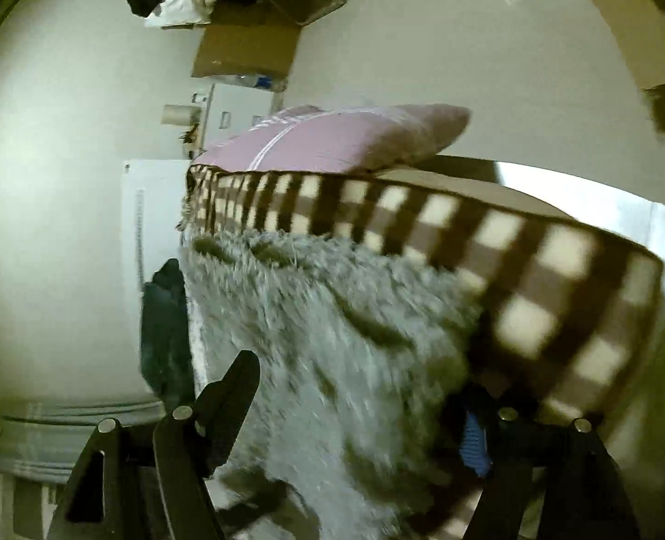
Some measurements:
Is the point at (256, 49) more distant from the camera than 0.89 m? Answer yes or no.
yes
Is the point at (131, 380) more distant from the camera than 3 m? Answer yes or no.
no
Is the point at (130, 227) more distant from the camera than 1.1 m? Answer yes or no.
yes
